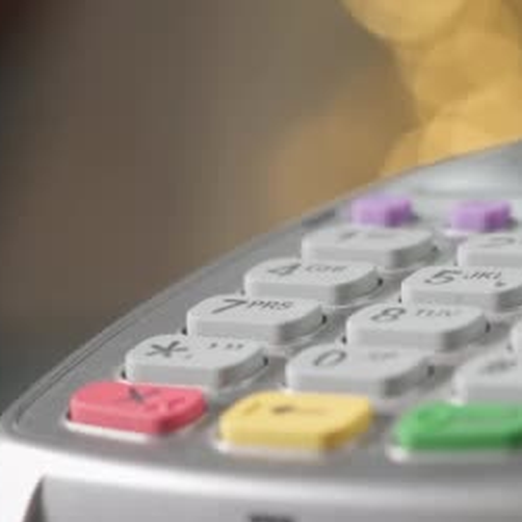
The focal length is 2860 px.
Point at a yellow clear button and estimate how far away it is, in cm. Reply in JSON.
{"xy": [296, 421], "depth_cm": 32.6}
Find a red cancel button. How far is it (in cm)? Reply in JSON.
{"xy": [136, 406], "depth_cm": 33.9}
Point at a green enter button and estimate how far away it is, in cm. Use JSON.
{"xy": [468, 427], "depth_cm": 31.5}
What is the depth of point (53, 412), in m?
0.352
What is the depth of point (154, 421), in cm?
33.5
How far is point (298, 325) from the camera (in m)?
0.358
